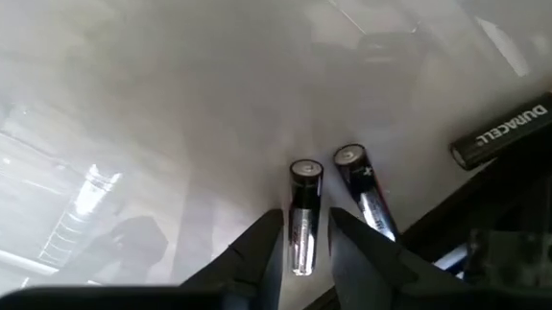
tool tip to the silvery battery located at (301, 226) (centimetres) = 0.3
